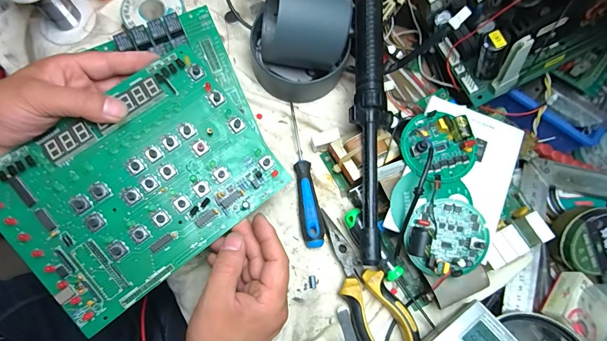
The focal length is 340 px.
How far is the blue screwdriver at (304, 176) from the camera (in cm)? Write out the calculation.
Opposite edges: (290, 103), (322, 246)
Real size across the view ≈ 15.6 cm
Apparent size = √((322 − 290)² + (246 − 103)²) = 147 px
Distance = focal length × real size / apparent size = 340 × 15.6 / 147 = 36.1 cm
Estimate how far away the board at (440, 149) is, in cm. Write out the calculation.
Opposite edges: (399, 146), (477, 146)
Real size across the view ≈ 7.4 cm
Apparent size = 477 − 399 = 78 px
Distance = focal length × real size / apparent size = 340 × 7.4 / 78 = 32.3 cm
